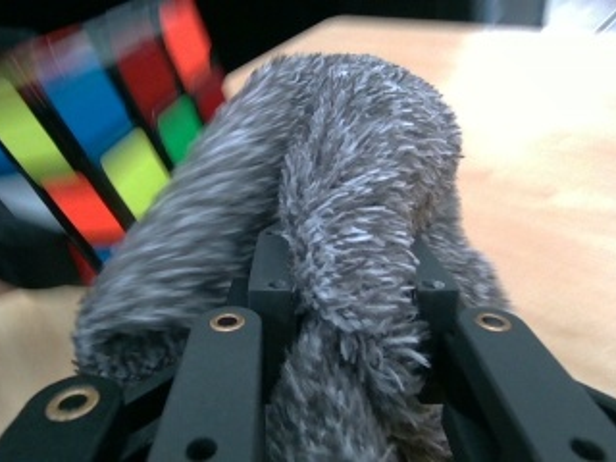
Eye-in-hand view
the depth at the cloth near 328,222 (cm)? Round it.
Maybe 8 centimetres.
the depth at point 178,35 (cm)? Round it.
Maybe 11 centimetres.
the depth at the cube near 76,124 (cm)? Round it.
Maybe 9 centimetres.
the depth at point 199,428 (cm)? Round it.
Maybe 5 centimetres.
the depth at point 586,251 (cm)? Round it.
Maybe 23 centimetres.
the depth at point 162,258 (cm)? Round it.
Maybe 9 centimetres.
